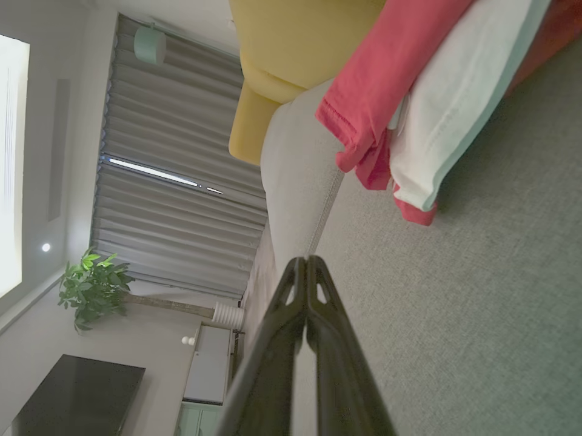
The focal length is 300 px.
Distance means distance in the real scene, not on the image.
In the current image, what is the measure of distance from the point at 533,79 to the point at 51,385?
3220 mm

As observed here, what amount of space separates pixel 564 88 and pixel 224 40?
3.099 m

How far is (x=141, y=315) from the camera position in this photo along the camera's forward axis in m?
3.361

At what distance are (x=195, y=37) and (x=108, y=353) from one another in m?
3.155

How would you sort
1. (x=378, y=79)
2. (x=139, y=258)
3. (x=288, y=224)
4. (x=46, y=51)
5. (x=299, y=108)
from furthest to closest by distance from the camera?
(x=139, y=258), (x=46, y=51), (x=299, y=108), (x=288, y=224), (x=378, y=79)

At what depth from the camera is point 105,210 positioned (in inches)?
145.72

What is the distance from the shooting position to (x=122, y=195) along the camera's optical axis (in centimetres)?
367.5

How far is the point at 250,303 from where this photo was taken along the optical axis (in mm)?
3361

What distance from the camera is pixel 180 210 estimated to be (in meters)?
3.793

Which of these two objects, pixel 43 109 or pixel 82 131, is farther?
pixel 82 131

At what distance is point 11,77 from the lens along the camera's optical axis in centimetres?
247.6

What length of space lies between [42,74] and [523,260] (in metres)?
3.627

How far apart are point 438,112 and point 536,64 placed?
0.164 ft

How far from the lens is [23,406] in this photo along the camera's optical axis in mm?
2049

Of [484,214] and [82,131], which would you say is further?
[82,131]

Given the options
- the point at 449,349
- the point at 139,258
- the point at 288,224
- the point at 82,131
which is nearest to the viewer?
the point at 449,349

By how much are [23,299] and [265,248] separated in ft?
8.351

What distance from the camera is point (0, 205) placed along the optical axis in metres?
2.750

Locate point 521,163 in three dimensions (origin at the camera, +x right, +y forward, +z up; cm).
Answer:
(11.5, 14.5, 2.8)

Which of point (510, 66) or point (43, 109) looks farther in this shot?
point (43, 109)

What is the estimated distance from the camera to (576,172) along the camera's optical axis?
0.389 ft

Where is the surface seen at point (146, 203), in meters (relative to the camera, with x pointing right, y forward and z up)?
(-1.761, 3.727, 0.169)

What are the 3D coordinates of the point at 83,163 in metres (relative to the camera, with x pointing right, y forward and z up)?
(-2.312, 3.430, 0.608)
